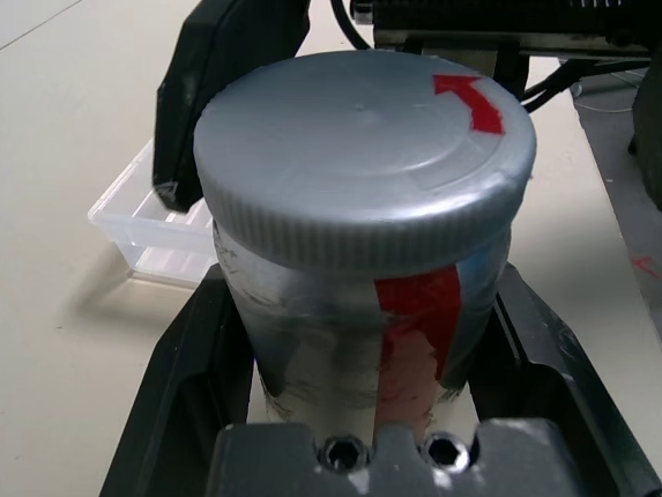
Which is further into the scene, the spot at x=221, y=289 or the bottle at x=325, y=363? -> the spot at x=221, y=289
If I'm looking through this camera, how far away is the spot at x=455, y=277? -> 6.5 centimetres
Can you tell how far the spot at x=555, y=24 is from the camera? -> 11.6 centimetres
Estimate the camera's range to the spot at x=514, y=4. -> 11.7 centimetres
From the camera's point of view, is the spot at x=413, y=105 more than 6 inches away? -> no
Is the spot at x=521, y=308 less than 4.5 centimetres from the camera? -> no
